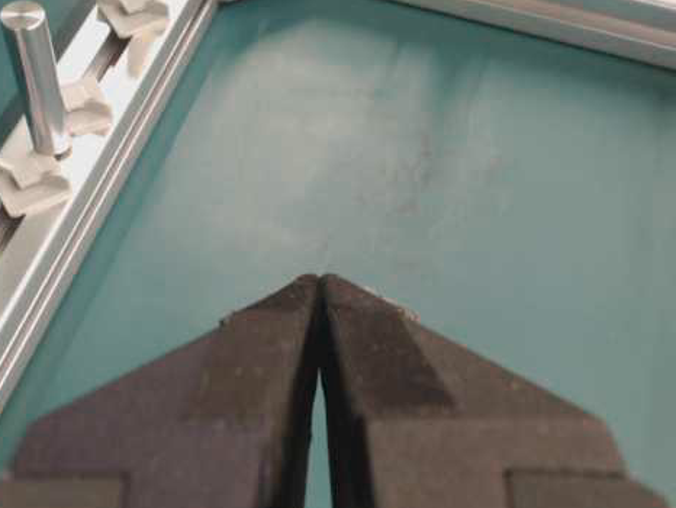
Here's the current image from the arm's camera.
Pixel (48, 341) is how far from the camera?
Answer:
I'd estimate 0.268 metres.
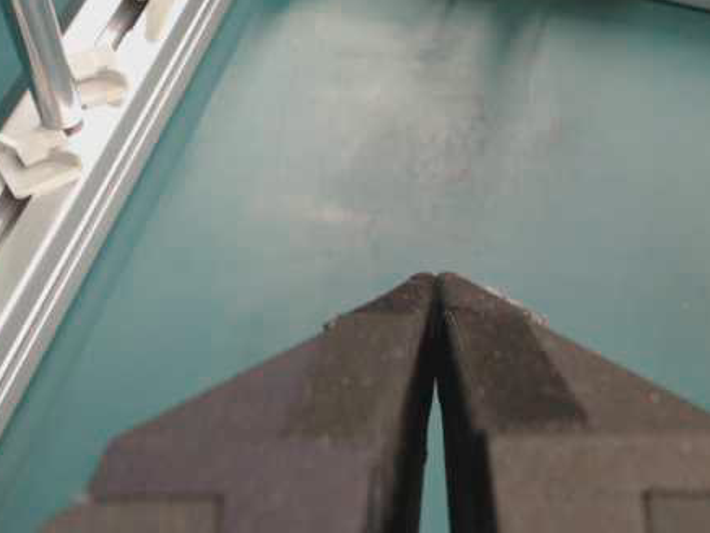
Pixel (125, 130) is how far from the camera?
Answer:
I'd estimate 0.296 metres.
